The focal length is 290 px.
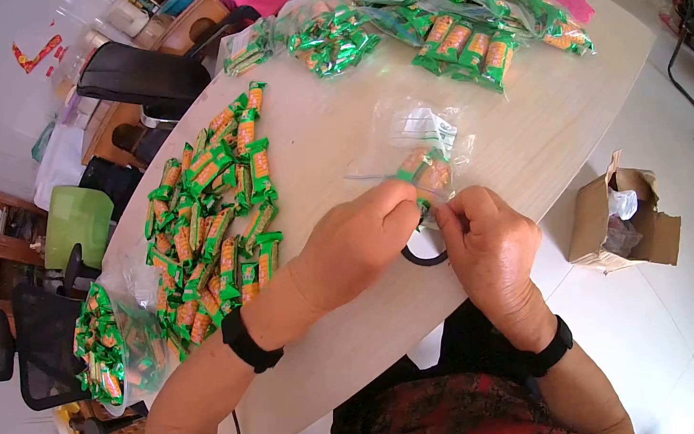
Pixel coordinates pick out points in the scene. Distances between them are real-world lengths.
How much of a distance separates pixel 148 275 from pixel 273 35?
0.460 m

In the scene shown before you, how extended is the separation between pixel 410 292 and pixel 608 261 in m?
0.679

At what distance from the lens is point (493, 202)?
0.207 m

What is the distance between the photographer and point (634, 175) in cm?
51.1

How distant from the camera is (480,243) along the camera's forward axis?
0.665 ft

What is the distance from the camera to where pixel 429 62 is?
0.300 m

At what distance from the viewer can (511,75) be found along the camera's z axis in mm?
283

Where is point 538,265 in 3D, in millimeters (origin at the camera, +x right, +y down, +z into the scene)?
(641, 146, 816)

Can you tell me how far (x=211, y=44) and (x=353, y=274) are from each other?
4.162 feet

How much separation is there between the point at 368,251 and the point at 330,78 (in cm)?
28.2

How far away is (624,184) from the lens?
51.0 centimetres

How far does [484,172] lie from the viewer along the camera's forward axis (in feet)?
0.898

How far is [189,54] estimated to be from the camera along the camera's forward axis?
0.905 metres

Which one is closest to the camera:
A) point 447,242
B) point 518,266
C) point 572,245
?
point 518,266

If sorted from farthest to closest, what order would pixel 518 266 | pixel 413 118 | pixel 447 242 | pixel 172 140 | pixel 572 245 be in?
pixel 572 245 > pixel 172 140 > pixel 413 118 > pixel 447 242 > pixel 518 266

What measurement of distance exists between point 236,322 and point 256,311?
0.026 meters

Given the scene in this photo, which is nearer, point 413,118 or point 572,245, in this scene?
point 413,118

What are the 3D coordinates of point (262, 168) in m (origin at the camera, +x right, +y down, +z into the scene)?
(-0.108, -0.064, 0.364)

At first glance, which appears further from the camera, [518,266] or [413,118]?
[413,118]

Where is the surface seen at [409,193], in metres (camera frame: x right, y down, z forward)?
(0.048, -0.018, 0.222)

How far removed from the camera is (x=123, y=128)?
0.895m

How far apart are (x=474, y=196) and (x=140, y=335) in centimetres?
49.6
